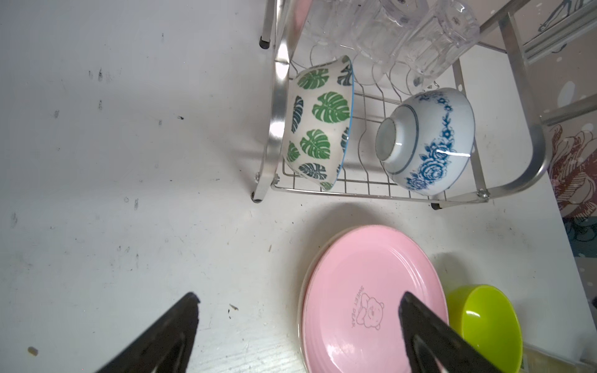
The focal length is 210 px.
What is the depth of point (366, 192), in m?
0.330
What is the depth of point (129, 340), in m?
0.208
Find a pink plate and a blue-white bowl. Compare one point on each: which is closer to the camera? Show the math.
Pink plate: at (374, 264), depth ≈ 28.1 cm
Blue-white bowl: at (426, 136), depth ≈ 21.5 cm
Comparison: 21.5 < 28.1
Closer to the camera: blue-white bowl
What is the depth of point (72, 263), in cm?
20.7
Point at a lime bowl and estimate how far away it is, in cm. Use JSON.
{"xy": [483, 319], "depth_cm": 31.4}
